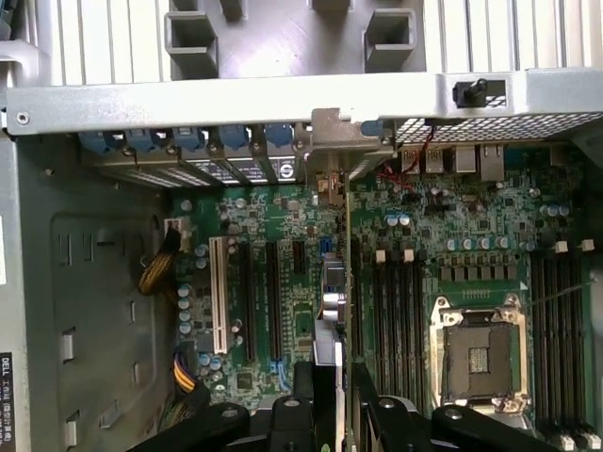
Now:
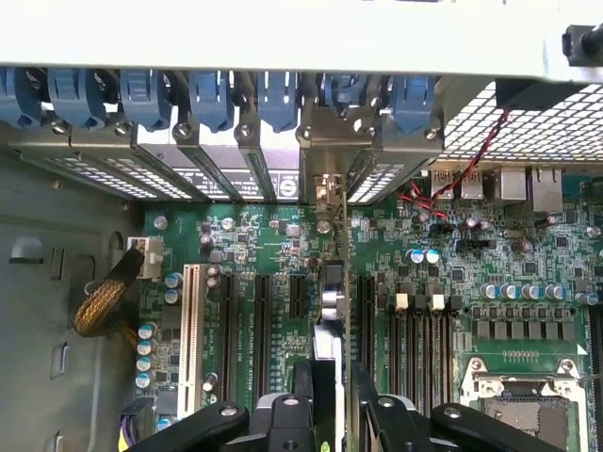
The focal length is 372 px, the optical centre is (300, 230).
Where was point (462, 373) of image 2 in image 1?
[430, 309]
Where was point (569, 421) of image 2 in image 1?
[512, 339]
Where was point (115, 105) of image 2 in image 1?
[164, 134]
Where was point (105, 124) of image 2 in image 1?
[160, 148]
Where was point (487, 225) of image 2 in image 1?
[448, 192]
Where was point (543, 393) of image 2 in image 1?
[492, 320]
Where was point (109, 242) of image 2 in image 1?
[150, 224]
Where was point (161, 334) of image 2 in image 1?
[195, 293]
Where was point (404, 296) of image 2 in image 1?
[382, 252]
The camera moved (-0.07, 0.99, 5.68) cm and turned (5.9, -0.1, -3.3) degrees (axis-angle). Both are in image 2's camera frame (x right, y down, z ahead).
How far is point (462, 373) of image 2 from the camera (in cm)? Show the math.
Match in image 1: (430, 309)
Lens distortion: small
Corrected for the turn = (430, 309) rotated by (-5.9, 0.1, 3.3) degrees = (428, 358)
Shift in x = 428 − 462 = -34 px
Pixels from centre = 428 − 300 = 128 px
Depth = (focal length × move right − pixels from centre × move ahead) / shift = (372 × (-0.07) − 128 × 5.68) / (-34) = (-26.04 − 727.04) / (-34) = -753.08 / (-34) = 22.1 cm
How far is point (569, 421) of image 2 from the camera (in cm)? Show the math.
Match in image 1: (512, 339)
Lens distortion: small
Corrected for the turn = (512, 339) rotated by (-5.9, 0.1, 3.3) degrees = (513, 395)
Shift in x = 513 − 569 = -56 px
Pixels from centre = 513 − 300 = 213 px
Depth = (focal length × move right − pixels from centre × move ahead) / shift = (372 × (-0.07) − 213 × 5.68) / (-56) = (-26.04 − 1209.84) / (-56) = -1235.88 / (-56) = 22.1 cm
